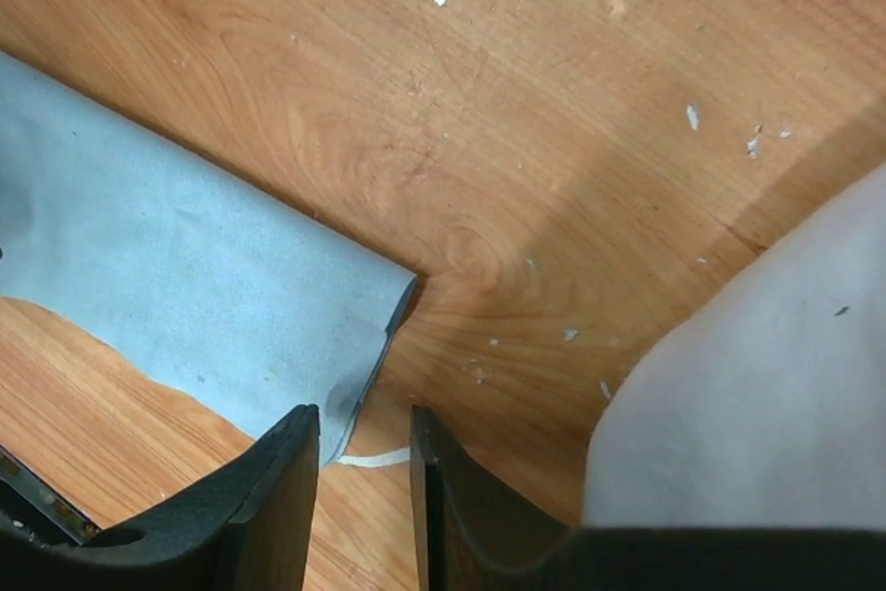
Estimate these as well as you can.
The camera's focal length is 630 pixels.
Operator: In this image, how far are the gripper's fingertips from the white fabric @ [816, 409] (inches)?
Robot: 3.6in.
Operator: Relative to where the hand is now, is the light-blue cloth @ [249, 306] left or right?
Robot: Left.
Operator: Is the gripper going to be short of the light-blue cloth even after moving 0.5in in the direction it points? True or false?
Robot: True.
